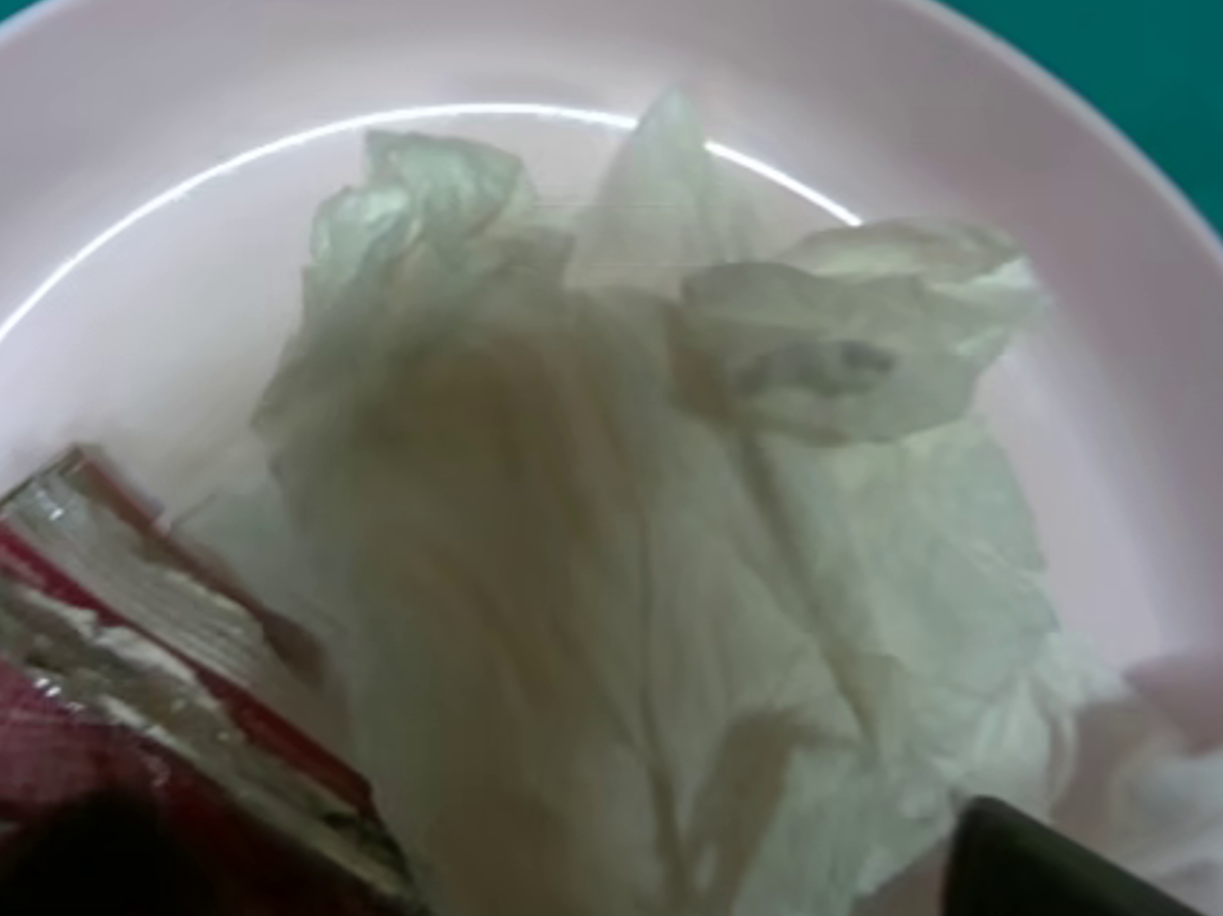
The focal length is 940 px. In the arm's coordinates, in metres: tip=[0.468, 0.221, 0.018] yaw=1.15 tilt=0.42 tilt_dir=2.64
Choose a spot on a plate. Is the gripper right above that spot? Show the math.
Plate: at (10, 290)
Spot straight below the gripper: (529, 829)
Error right in the image ≈ -0.056 m
Error up in the image ≈ 0.057 m
Image right, in the arm's axes = (cos(yaw), sin(yaw)) = (cos(1.15), sin(1.15)) = (0.408, 0.913)
Image up, in the arm's axes = (-sin(yaw), cos(yaw)) = (-0.913, 0.408)
Move = error right × image right + error up × image up = -0.056 × (0.408, 0.913) + 0.057 × (-0.913, 0.408) = (-0.075, -0.028) m
Goal = tip + move = (0.468, 0.221) + (-0.075, -0.028) = (0.393, 0.193) m
Distance to move = √((-0.075)² + (-0.028)²) = 0.080 m
Lined up (within 0.02 m)? 0.080 ≥ 0.02, so no
